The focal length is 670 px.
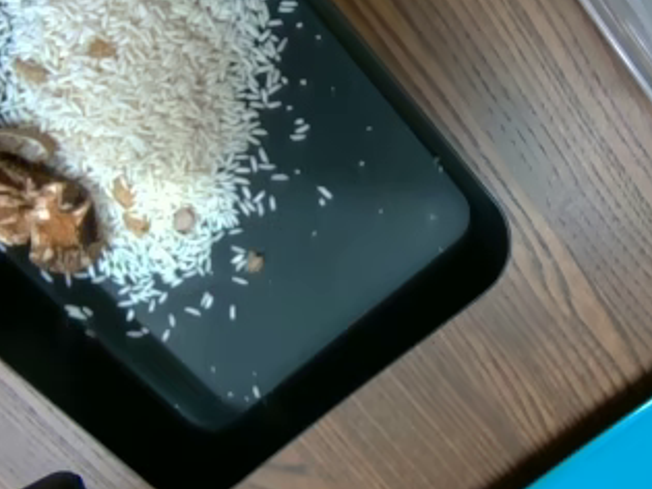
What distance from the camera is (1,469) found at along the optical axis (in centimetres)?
34.5

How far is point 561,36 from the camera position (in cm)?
26.3

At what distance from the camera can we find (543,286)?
0.29 m

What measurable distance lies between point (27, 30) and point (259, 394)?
178mm

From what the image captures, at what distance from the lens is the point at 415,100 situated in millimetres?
275

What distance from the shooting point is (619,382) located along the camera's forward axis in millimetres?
305

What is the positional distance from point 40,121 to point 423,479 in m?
0.23

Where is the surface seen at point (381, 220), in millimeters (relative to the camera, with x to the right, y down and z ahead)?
(25, -10, 289)

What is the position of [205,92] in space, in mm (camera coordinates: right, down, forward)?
(-46, -60, 277)

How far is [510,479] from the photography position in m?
0.33

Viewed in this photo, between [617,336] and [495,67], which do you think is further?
[617,336]

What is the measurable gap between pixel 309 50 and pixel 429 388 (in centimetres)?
16.0

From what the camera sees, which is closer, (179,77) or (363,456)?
(179,77)

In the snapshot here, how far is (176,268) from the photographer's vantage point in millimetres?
302

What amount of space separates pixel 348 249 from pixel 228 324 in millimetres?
65

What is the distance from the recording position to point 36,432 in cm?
33.7

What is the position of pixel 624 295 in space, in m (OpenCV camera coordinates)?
(0.136, 0.023, 0.292)

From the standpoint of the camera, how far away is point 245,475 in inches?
12.09

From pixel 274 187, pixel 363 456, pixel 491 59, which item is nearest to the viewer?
pixel 491 59

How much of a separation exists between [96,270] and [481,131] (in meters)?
0.17

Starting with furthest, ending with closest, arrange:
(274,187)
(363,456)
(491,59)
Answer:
(363,456), (274,187), (491,59)

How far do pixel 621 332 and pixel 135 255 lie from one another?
0.22 meters

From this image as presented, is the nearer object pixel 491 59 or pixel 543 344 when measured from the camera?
pixel 491 59
